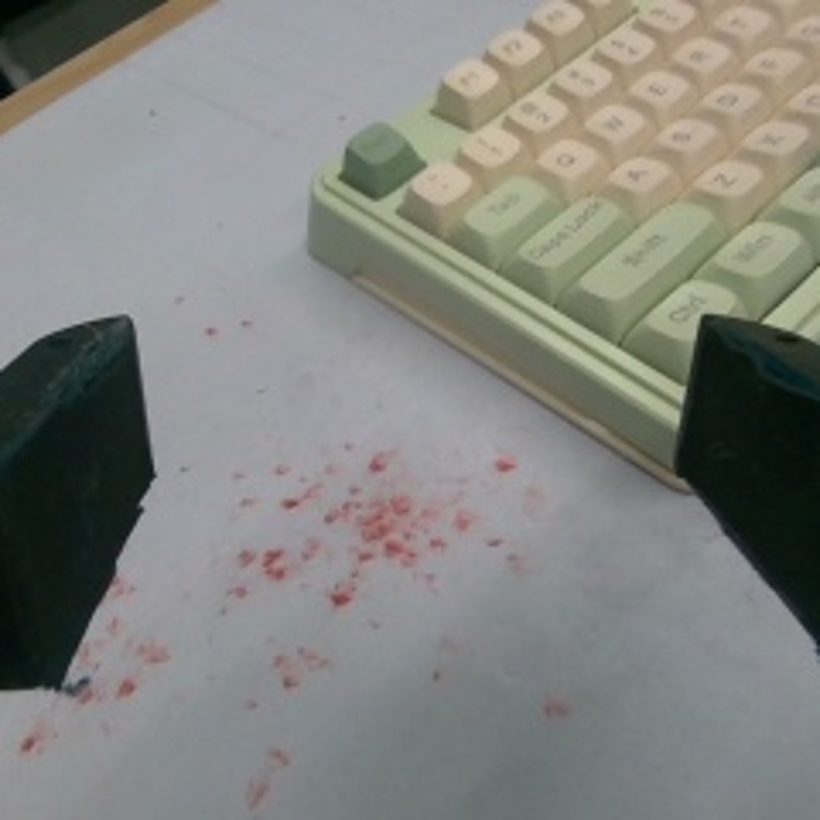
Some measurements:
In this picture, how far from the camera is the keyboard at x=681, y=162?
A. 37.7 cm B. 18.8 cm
B. 18.8 cm
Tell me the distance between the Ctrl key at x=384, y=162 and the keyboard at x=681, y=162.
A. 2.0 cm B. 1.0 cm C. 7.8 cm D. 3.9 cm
C. 7.8 cm
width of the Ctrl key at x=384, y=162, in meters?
0.020 m
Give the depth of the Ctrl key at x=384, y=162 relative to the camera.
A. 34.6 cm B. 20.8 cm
B. 20.8 cm
